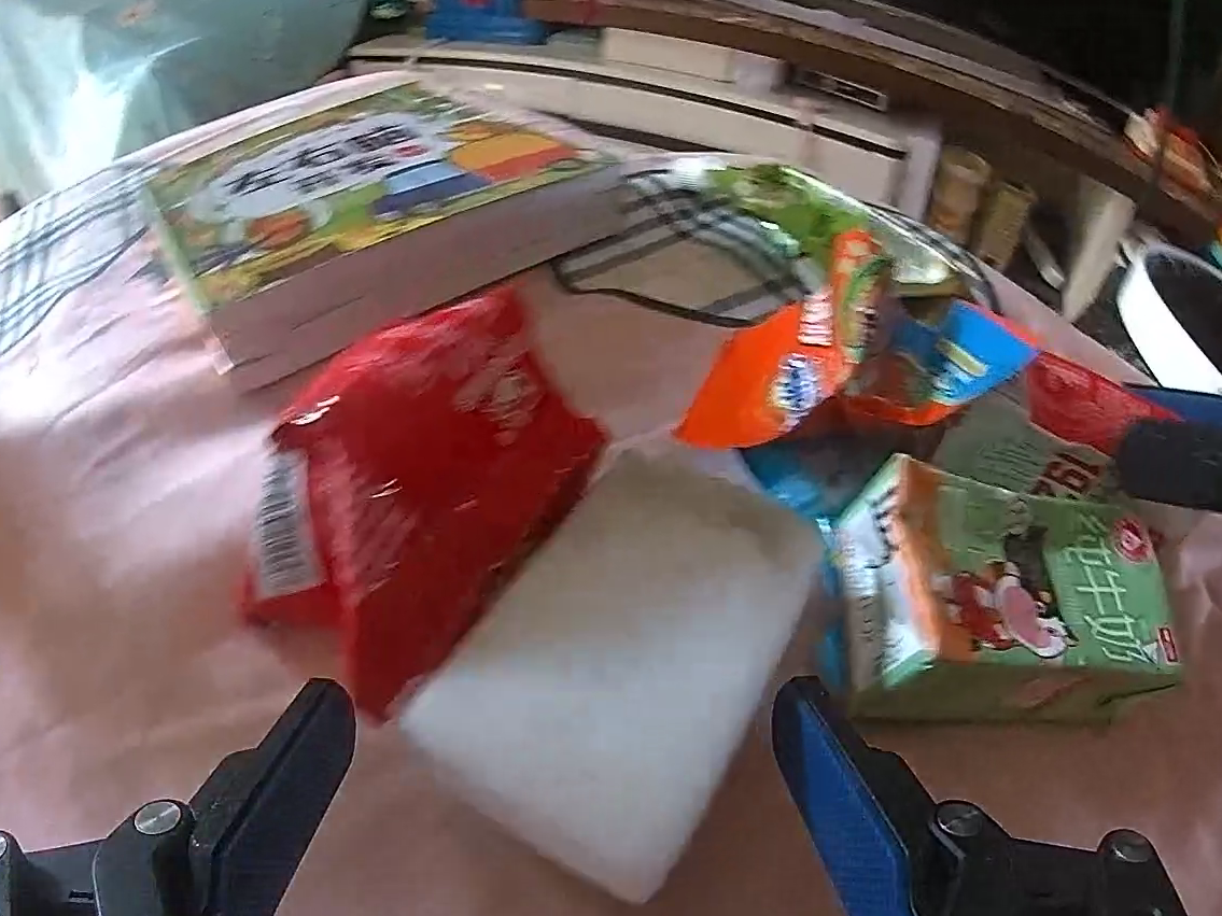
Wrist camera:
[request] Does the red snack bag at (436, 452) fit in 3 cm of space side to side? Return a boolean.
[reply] false
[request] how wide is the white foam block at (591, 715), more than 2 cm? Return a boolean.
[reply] true
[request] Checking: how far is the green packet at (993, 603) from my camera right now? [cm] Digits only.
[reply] 10.8
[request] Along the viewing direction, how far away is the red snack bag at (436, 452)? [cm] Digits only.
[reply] 11.9
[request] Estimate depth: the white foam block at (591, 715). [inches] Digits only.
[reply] 4.0
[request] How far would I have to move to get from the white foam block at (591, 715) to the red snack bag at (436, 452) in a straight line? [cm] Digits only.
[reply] 5.4
